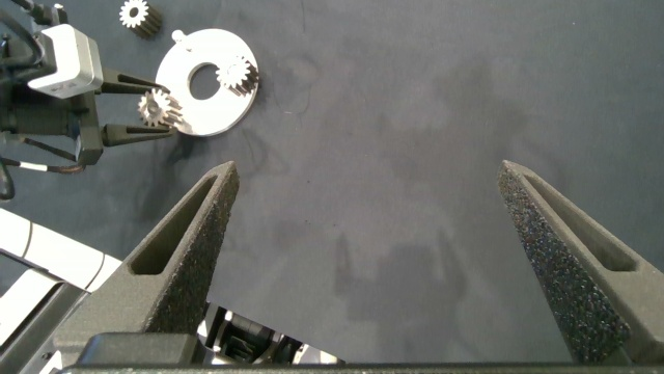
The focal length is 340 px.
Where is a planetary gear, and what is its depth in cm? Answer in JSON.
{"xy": [160, 109], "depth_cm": 38.4}
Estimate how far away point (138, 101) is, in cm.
43.7
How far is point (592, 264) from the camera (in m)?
0.077
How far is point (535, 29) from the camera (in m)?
0.360
